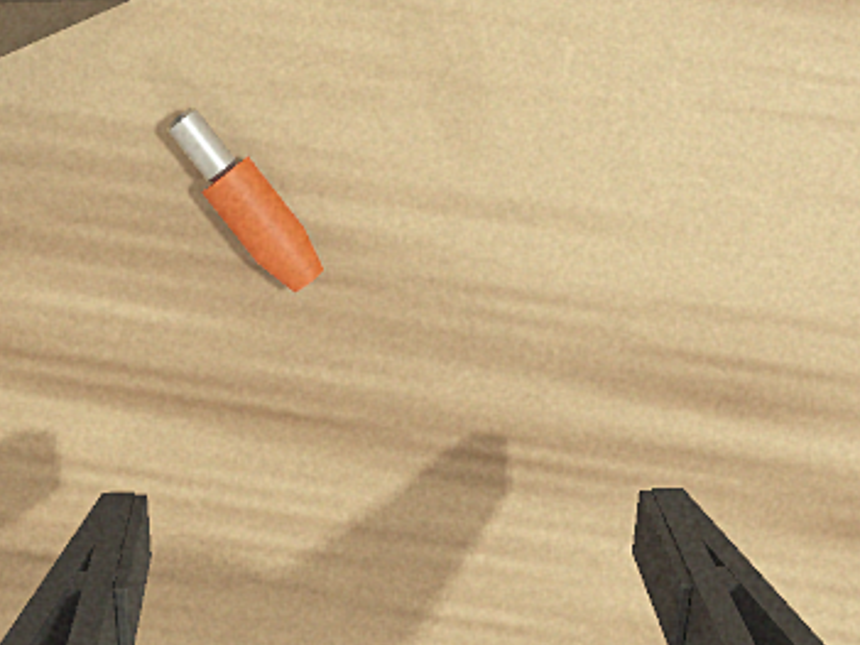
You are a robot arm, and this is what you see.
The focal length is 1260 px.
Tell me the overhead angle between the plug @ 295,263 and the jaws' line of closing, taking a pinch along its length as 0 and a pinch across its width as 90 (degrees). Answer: 52°
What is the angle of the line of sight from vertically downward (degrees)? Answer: 15°
